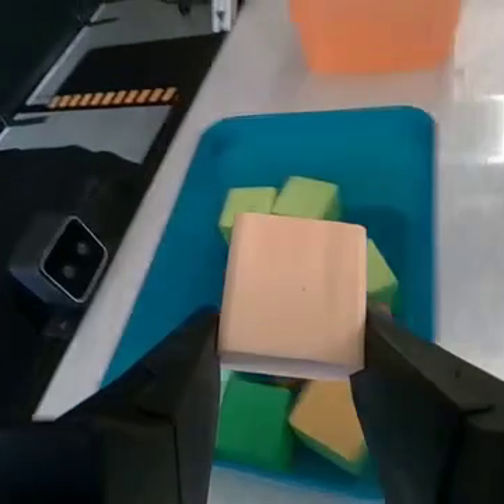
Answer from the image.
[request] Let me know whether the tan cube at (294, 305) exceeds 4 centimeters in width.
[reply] no
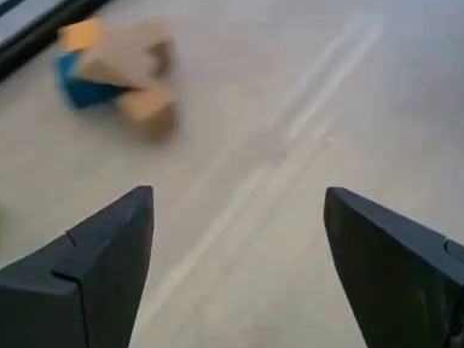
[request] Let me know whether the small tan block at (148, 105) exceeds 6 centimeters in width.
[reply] no
